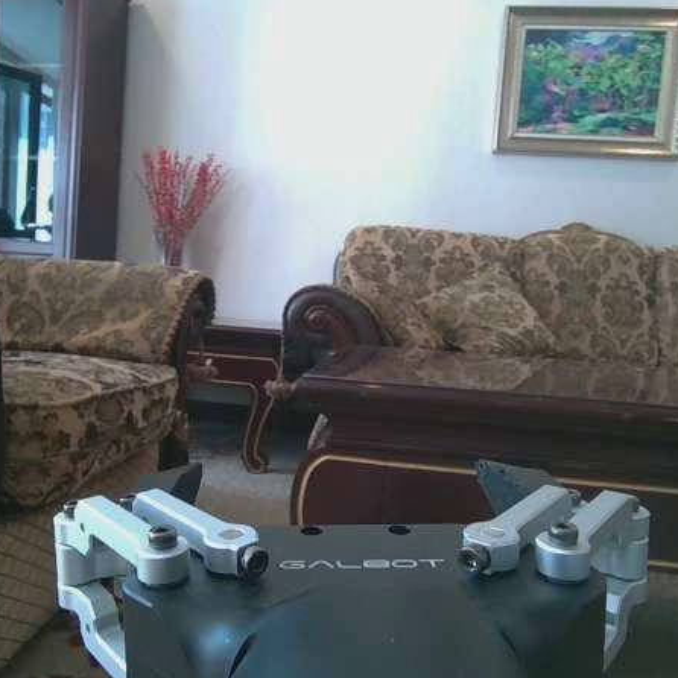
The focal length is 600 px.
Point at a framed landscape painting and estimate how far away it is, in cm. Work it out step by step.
Pixel: (593, 76)
Edge pixels: (591, 154), (596, 8)
Size in pixels = √((596 - 591)² + (154 - 8)²) = 146 px
True size ≈ 63.2 cm
Depth = focal length · true size / size in pixels = 600 · 63.2 / 146 = 259.7 cm
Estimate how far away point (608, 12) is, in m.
2.60
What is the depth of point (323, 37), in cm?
279.3
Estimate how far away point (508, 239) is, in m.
2.49
